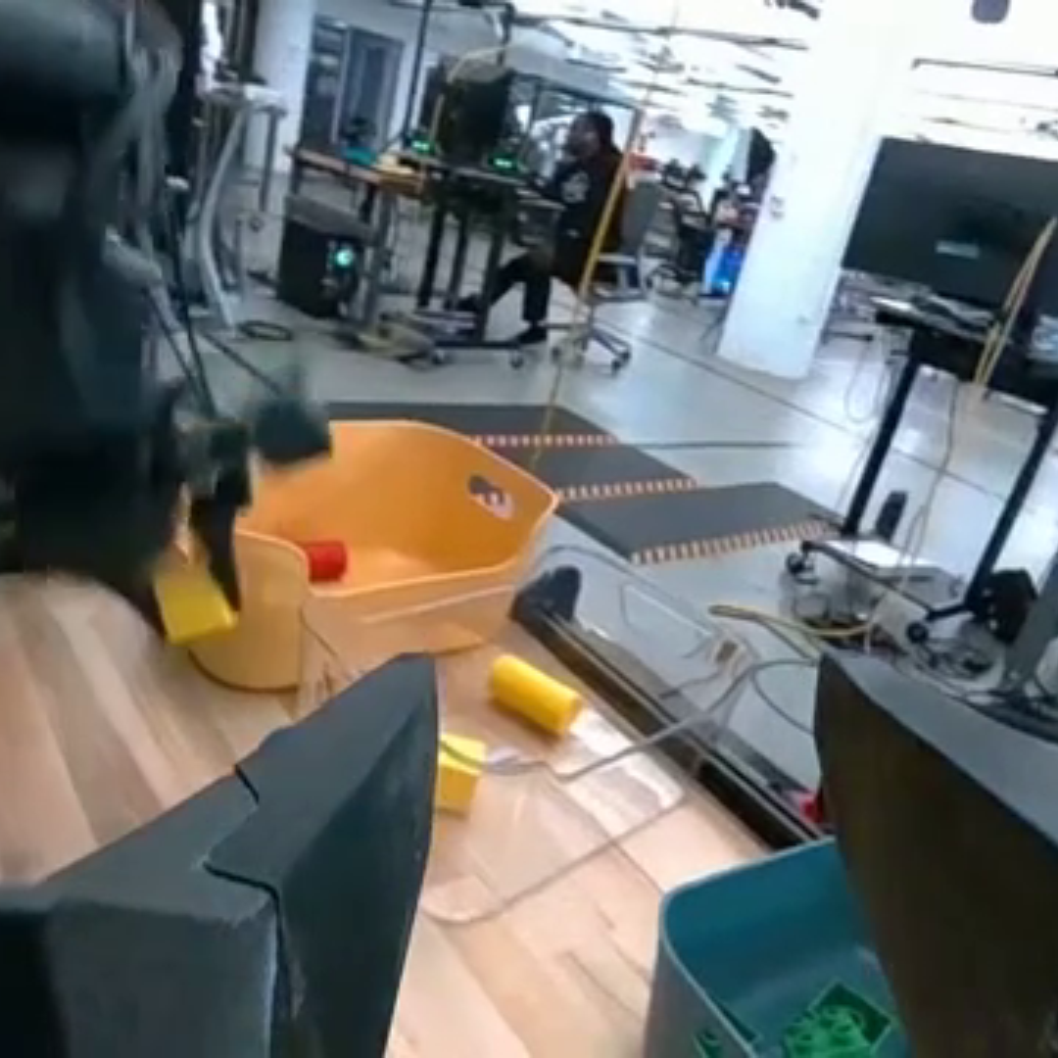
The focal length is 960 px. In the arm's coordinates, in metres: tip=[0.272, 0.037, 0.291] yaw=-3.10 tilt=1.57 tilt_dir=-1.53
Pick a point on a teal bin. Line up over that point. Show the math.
Teal bin: pixel (768, 974)
Where the gripper would land: below the picture
Gap right in the picture ≈ 0.170 m
Gap up in the picture ≈ 0.274 m
Picture right, in the arm's axes = (cos(yaw), sin(yaw)) = (cos(-3.10), sin(-3.10)) = (-0.999, -0.042)
Picture up, in the arm's axes = (-sin(yaw), cos(yaw)) = (0.042, -0.999)
Move = gap right * picture right + gap up * picture up = 0.170 * (-0.999, -0.042) + 0.274 * (0.042, -0.999) = (-0.158, -0.281) m
Goal = tip + move = (0.272, 0.037) + (-0.158, -0.281) = (0.114, -0.244) m
Length of the move = sqrt((-0.158)^2 + (-0.281)^2) = 0.322 m
Already lined up (within 0.02 m)? 0.322 >= 0.02, so no
